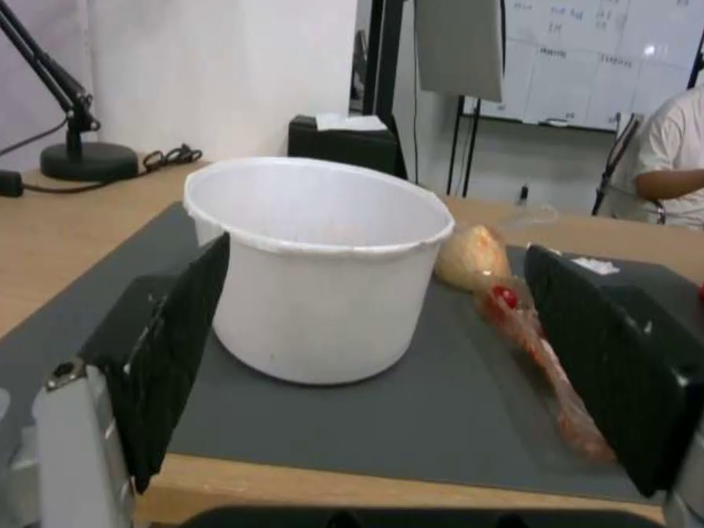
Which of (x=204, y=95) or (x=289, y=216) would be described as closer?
(x=289, y=216)

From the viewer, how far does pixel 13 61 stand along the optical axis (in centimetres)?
70.4

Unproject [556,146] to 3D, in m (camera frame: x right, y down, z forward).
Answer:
(1.522, -0.658, 2.806)

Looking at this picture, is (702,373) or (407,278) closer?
(702,373)

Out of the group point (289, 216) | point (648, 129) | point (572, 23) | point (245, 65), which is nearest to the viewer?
point (289, 216)

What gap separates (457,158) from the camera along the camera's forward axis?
2.784 meters

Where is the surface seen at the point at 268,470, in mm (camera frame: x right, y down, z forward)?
(-48, 89, 216)

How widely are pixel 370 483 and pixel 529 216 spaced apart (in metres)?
0.654

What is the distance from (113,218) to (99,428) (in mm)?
492

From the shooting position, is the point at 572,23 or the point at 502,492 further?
the point at 572,23

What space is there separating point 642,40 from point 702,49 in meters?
0.408

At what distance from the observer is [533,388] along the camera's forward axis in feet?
0.985

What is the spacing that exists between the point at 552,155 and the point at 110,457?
322.5 centimetres

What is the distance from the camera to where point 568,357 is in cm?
9.4

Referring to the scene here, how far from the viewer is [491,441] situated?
25.3cm

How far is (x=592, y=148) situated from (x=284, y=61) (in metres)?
2.839

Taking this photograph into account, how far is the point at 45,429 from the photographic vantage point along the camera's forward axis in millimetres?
63

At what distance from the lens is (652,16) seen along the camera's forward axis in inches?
96.29

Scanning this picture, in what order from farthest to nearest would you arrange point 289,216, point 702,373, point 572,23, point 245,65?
point 572,23, point 245,65, point 289,216, point 702,373

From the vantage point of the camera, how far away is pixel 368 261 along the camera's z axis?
233mm

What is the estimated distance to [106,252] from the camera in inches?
15.76

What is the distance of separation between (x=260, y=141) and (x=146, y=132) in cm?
24.2

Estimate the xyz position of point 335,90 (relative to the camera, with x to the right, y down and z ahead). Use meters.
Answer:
(-0.034, -0.265, 0.763)
